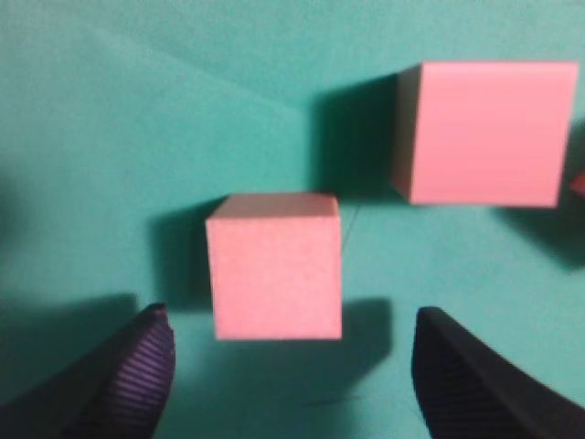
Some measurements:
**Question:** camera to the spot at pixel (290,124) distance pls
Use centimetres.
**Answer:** 12.6 centimetres.

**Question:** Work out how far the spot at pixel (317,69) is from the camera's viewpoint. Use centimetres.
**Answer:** 12.2 centimetres.

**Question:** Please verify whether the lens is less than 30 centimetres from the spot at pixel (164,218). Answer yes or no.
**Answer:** Yes.

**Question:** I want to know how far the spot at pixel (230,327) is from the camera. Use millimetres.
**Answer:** 108 millimetres.

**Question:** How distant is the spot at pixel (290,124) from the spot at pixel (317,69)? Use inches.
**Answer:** 0.6 inches.

